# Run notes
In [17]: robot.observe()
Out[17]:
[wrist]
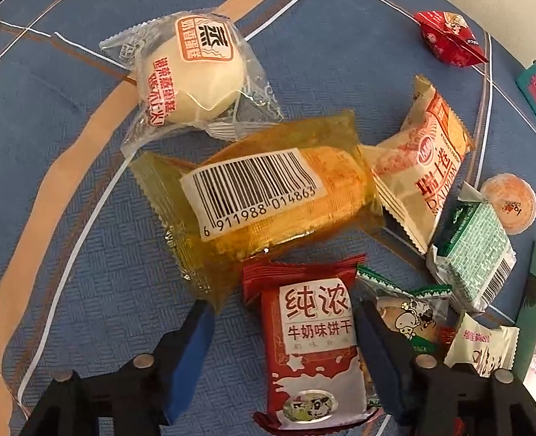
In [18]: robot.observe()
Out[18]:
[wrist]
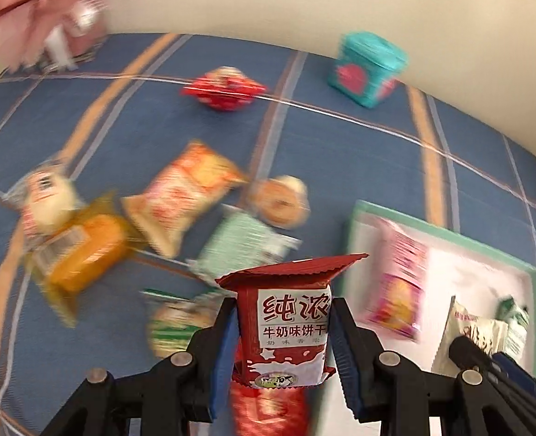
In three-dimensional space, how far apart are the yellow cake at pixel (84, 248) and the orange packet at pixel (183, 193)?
9.3 centimetres
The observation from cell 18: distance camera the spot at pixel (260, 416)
17.2 centimetres
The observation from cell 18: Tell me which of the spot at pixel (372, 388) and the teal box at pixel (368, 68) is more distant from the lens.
the teal box at pixel (368, 68)
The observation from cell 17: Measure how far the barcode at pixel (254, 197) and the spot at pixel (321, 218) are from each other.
2.7 centimetres
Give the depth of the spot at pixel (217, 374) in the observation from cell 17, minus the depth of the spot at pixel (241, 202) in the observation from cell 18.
-14.2 centimetres
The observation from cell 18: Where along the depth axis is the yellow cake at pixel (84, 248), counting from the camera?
18.2 centimetres
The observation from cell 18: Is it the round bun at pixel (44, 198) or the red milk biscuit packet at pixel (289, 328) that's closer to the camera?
the red milk biscuit packet
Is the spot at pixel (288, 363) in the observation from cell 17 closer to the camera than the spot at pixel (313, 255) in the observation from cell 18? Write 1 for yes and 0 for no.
1
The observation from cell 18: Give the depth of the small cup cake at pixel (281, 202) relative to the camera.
24.0 centimetres
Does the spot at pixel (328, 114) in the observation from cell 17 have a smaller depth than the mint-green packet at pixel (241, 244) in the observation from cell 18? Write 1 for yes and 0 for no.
1
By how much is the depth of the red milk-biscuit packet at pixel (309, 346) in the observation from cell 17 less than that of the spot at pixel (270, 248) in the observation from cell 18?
11.3 centimetres
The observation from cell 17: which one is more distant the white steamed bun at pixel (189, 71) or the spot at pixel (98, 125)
the spot at pixel (98, 125)
